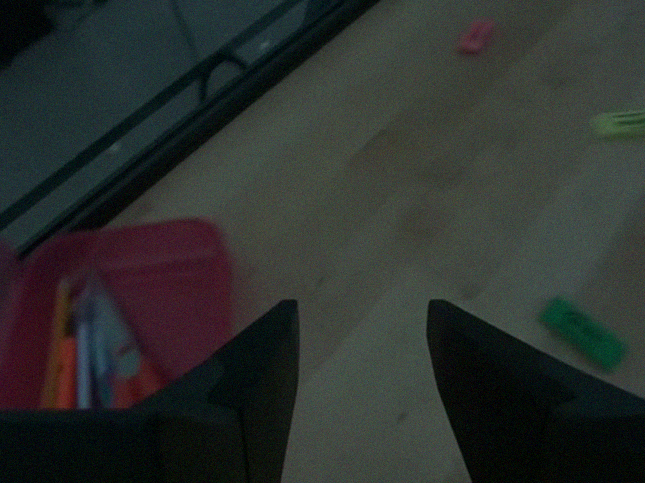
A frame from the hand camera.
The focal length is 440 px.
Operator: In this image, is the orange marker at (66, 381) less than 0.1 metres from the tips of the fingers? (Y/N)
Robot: N.
